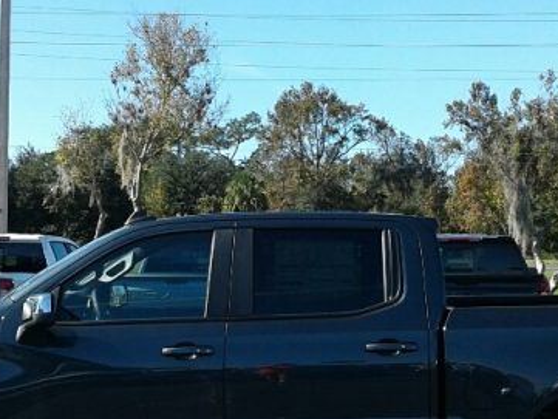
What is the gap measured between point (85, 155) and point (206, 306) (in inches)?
1444

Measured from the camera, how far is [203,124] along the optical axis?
36.8 meters

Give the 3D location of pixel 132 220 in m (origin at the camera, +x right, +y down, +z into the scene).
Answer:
(-0.87, 0.06, 6.44)

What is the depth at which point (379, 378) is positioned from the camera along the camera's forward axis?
5.68 meters

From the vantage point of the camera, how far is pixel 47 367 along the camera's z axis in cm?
569

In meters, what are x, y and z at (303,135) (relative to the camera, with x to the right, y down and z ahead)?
(1.25, -3.76, 55.09)

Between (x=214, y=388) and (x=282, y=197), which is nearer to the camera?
(x=214, y=388)

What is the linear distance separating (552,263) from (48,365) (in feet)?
165

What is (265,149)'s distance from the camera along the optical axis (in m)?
55.3

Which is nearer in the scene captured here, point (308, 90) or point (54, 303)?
point (54, 303)

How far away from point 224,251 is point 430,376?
1.30 m

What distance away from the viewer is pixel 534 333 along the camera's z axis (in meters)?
5.72

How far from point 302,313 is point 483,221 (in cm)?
5007

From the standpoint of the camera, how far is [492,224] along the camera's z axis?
5447 cm

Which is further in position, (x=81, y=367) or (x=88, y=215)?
(x=88, y=215)

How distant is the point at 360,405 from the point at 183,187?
5261 centimetres

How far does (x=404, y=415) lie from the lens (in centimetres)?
568

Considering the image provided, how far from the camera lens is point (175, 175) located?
5779cm

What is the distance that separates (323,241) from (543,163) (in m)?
50.9

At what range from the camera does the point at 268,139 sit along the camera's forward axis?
2175 inches

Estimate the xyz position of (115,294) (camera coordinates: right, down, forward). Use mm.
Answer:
(-889, 462, 5883)
